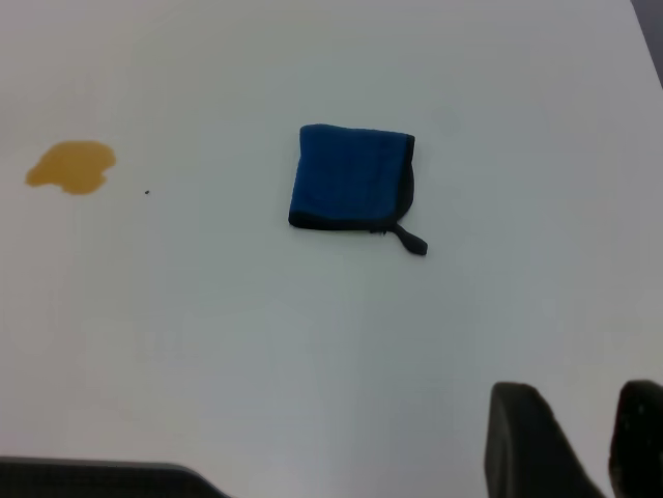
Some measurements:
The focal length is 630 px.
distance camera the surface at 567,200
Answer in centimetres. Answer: 58.1 cm
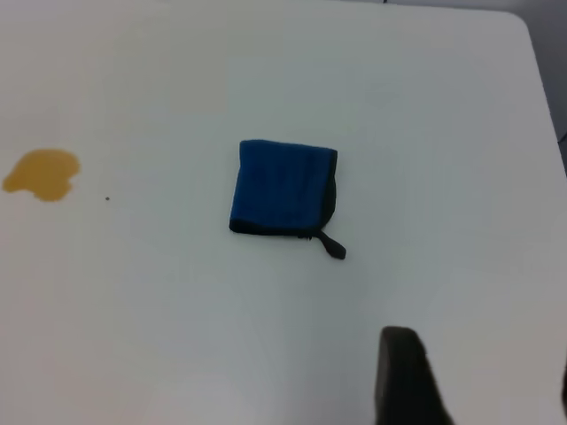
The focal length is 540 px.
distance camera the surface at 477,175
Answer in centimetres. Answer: 61.3 cm
